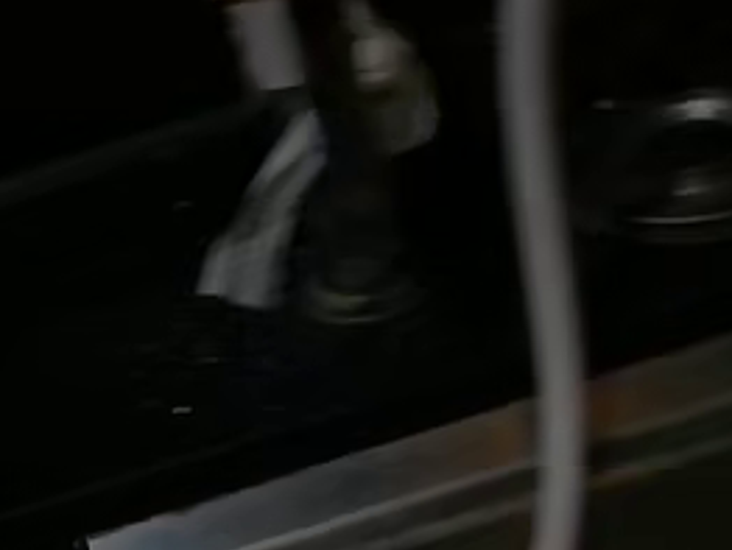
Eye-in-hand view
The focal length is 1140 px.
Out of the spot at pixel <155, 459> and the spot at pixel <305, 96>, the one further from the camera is the spot at pixel <155, 459>.
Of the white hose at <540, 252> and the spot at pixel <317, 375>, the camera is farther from the spot at pixel <317, 375>.
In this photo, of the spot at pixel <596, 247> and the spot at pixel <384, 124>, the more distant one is the spot at pixel <596, 247>.
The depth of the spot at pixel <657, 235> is 34 cm.
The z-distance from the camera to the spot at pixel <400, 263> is 34 cm.
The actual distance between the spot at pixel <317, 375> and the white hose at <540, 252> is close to 8 cm.
